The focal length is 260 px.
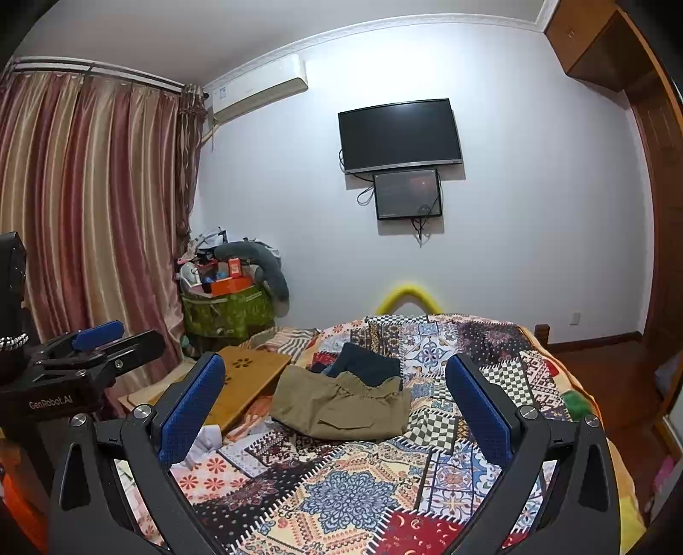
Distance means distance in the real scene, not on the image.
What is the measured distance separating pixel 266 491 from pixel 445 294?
4.995 ft

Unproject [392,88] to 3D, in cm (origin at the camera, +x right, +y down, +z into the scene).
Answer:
(38.3, -128.0, 135.1)

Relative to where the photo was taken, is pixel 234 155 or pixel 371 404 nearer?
pixel 371 404

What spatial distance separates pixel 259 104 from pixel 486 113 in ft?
5.459

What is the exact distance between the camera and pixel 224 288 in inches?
61.93

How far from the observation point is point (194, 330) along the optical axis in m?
1.711

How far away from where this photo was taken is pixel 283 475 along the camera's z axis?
340mm

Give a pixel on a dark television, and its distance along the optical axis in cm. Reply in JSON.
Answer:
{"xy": [399, 135], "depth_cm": 136.3}

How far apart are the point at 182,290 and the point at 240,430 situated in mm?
1482

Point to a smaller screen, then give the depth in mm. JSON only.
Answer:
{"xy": [406, 194], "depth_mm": 1438}

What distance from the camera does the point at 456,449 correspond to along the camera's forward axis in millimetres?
366

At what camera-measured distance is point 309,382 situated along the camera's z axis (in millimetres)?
610

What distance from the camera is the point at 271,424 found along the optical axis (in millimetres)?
558

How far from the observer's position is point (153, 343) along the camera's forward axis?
131 mm

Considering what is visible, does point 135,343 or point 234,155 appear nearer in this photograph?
point 135,343

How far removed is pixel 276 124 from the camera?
5.523 ft

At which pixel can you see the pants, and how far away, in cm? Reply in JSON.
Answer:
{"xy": [342, 408], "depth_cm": 51.6}

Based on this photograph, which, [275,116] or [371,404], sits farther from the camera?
[275,116]

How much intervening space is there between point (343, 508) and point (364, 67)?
211.2cm

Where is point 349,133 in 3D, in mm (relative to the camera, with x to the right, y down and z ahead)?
(96, -938, 1461)
